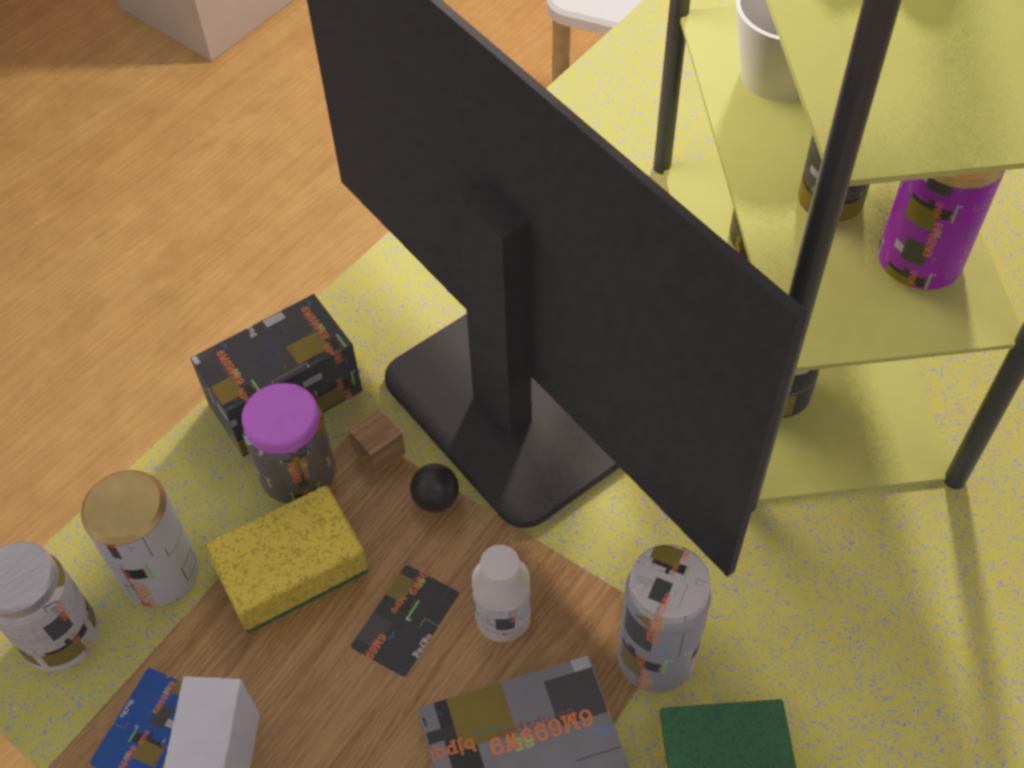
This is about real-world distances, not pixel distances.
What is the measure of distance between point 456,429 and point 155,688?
336 millimetres

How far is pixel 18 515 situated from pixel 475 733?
122.0 centimetres

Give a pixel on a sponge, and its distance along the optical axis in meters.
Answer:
[287,558], 1.042 meters

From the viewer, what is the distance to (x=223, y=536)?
3.460 ft

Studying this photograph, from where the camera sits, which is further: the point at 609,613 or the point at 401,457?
the point at 401,457

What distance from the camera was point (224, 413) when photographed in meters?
1.10

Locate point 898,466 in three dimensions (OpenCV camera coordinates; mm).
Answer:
(341, 73, 1122)

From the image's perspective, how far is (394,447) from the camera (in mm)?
1124

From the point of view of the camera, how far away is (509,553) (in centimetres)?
97.5

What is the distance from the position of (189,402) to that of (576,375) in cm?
120.3

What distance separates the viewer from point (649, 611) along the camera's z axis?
89.7 centimetres

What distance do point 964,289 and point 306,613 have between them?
58.9 cm

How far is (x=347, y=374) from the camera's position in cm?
115.1

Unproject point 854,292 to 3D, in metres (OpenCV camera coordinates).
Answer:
(0.264, -0.071, 0.980)

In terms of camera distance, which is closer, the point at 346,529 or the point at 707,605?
the point at 707,605

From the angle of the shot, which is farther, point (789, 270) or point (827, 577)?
point (827, 577)

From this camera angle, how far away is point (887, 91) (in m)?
0.82

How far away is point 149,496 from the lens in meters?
0.99
